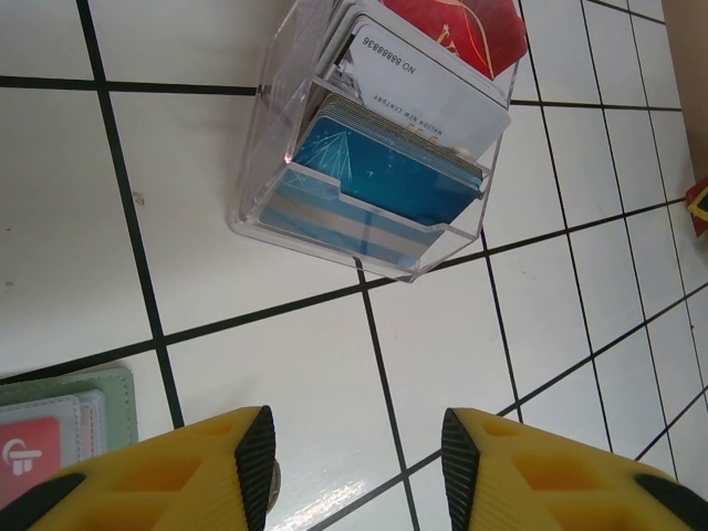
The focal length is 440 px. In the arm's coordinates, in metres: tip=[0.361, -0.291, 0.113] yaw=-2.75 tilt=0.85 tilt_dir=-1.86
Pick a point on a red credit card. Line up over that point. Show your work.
Red credit card: at (30, 443)
Spot straight below the gripper: (209, 385)
Gap right in the picture ≈ -0.057 m
Gap up in the picture ≈ -0.013 m
Picture right, in the arm's axes = (cos(yaw), sin(yaw)) = (cos(-2.75), sin(-2.75)) = (-0.924, -0.382)
Picture up, in the arm's axes = (-sin(yaw), cos(yaw)) = (0.382, -0.924)
Move = gap right * picture right + gap up * picture up = -0.057 * (-0.924, -0.382) + (-0.013) * (0.382, -0.924) = (0.048, 0.034) m
Goal = tip + move = (0.361, -0.291) + (0.048, 0.034) = (0.409, -0.257) m
Length of the move = sqrt(0.048^2 + 0.034^2) = 0.059 m
Lined up to begin with (within 0.02 m)? 0.059 >= 0.02, so no
